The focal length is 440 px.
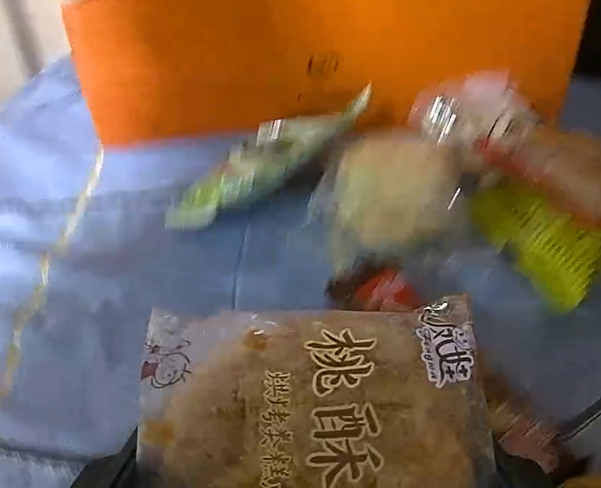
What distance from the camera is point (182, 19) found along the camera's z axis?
24.2cm

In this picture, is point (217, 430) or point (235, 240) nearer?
point (217, 430)

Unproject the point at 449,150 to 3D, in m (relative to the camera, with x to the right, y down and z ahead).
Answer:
(0.080, -0.052, 0.229)

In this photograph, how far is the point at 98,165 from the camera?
29.6 cm

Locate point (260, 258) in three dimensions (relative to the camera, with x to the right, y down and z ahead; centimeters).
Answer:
(-2.0, 0.7, 22.1)

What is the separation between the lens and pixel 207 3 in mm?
235

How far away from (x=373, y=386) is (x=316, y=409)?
0.014 meters

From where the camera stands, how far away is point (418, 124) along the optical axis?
0.853ft

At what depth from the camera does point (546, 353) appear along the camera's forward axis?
0.172m

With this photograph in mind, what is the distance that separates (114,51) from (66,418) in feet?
0.720

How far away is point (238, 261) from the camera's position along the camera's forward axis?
22.1 cm

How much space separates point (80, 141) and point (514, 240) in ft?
1.047

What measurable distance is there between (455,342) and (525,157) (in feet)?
0.484

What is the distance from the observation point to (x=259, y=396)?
0.092m

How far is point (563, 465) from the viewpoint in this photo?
131 mm

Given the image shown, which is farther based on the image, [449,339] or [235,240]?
[235,240]

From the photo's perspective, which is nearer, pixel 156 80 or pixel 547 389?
pixel 547 389

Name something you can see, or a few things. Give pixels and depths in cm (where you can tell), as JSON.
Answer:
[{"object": "yellow-green packet", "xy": [548, 241], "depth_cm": 19.6}, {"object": "clear-wrapped round brown biscuit", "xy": [318, 457]}]
